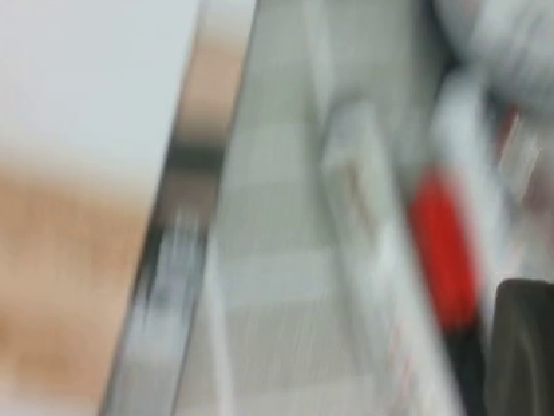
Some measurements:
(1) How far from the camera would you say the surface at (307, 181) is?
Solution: 286 millimeters
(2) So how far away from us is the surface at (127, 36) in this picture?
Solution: 291 millimeters
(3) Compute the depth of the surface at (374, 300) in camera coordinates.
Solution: 264 millimeters
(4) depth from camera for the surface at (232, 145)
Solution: 286 millimeters
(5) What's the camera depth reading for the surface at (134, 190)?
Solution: 276 millimeters
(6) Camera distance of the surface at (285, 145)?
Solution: 288 millimeters
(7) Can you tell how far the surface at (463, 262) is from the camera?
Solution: 274 millimeters
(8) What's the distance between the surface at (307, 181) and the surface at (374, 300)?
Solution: 49 millimeters
